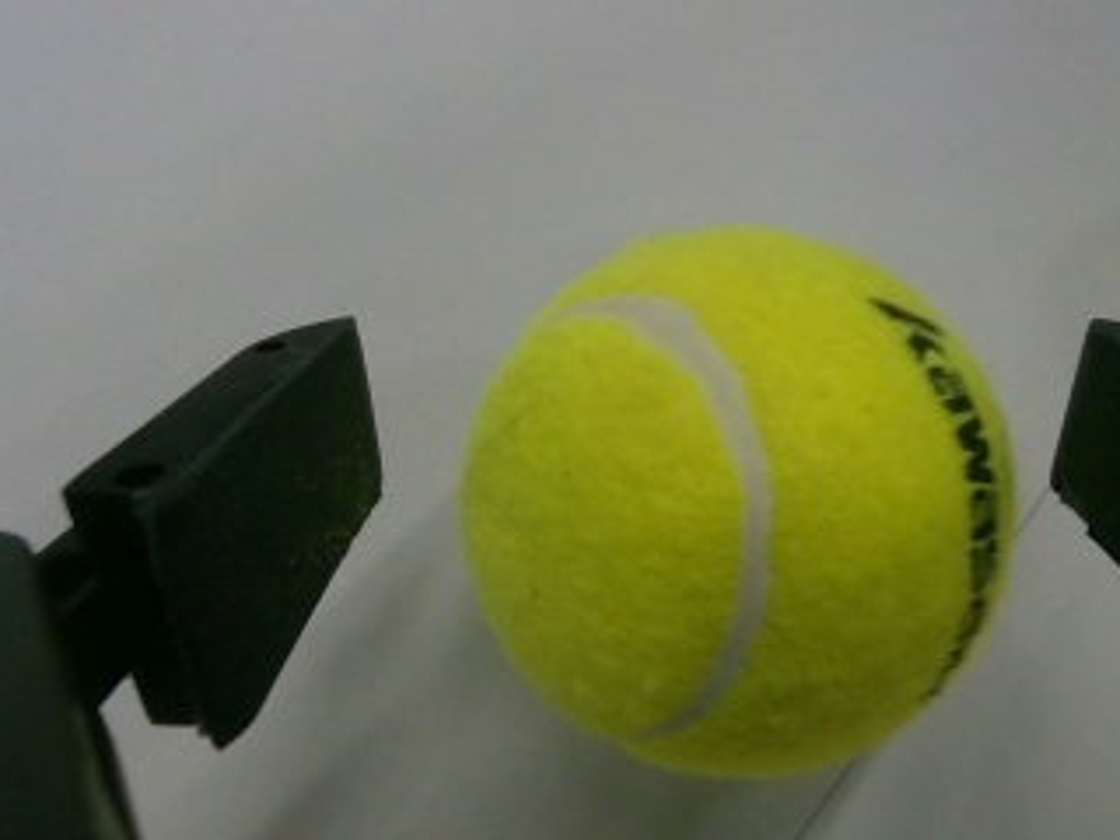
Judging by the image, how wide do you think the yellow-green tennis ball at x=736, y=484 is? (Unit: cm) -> Probably around 5.6 centimetres.
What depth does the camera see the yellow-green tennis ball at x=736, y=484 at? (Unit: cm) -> 6.7 centimetres or so.
